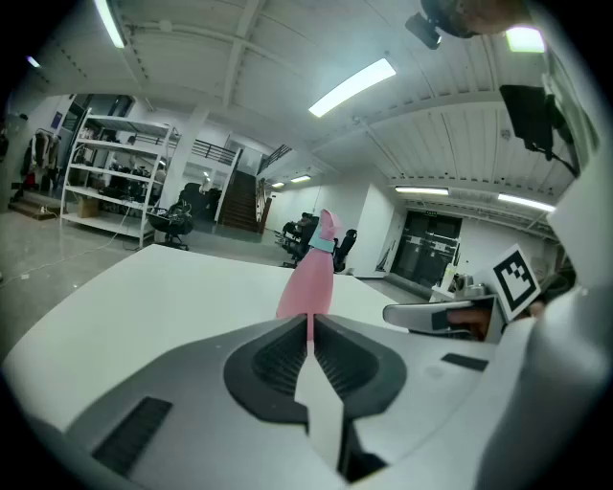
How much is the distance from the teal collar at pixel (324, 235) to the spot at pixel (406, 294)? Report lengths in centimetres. Best guess: 464 centimetres.
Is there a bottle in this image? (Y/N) Y.
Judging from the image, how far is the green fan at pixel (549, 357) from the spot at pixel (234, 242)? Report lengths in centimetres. I don't see the green fan anywhere in the frame.
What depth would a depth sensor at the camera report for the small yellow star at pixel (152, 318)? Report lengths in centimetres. I can't answer that: there isn't a small yellow star in the photo.
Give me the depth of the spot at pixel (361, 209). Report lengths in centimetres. It's 313 centimetres away.
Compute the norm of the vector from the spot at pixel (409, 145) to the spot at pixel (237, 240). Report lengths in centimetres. About 362 centimetres.
